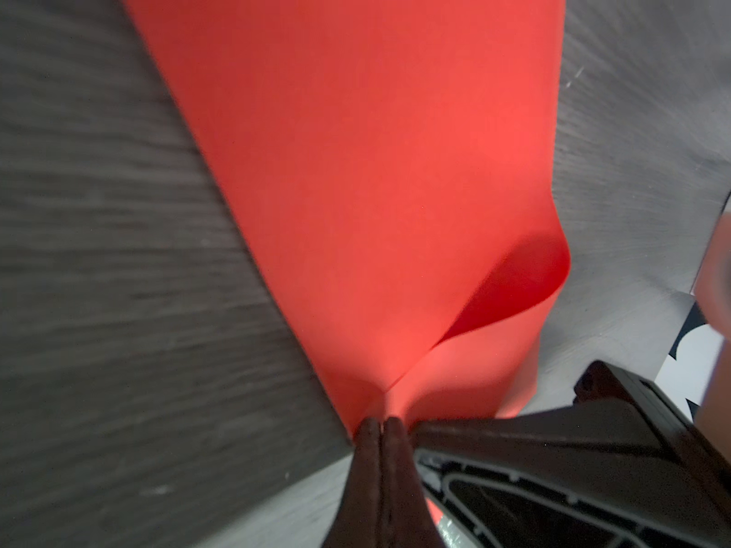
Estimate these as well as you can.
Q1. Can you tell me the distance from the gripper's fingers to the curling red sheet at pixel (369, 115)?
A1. Distance is 3.3 inches.

